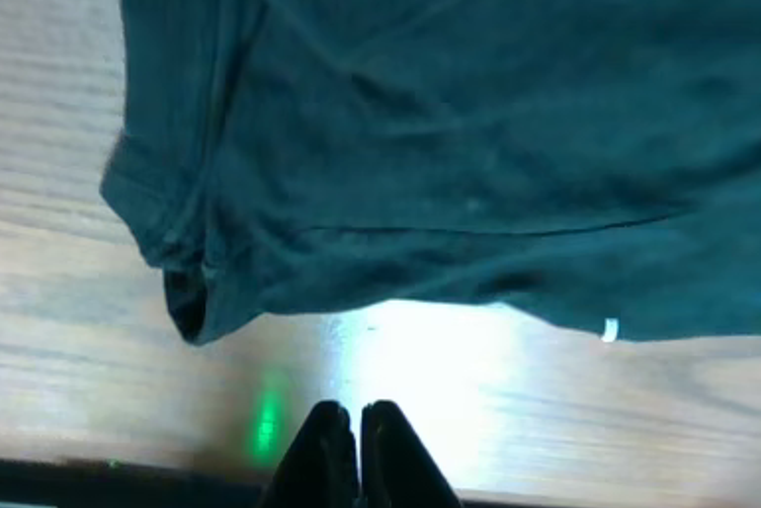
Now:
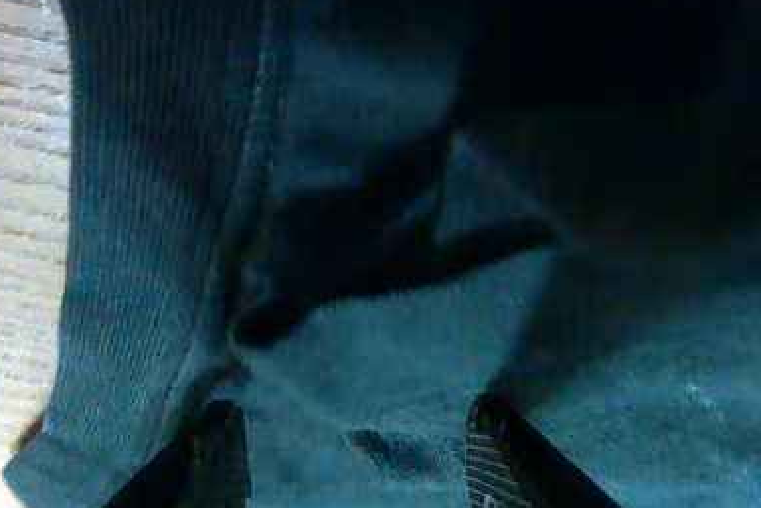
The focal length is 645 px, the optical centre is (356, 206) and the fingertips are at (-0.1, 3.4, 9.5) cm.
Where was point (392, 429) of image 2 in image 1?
[384, 76]
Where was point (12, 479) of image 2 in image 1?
[107, 188]
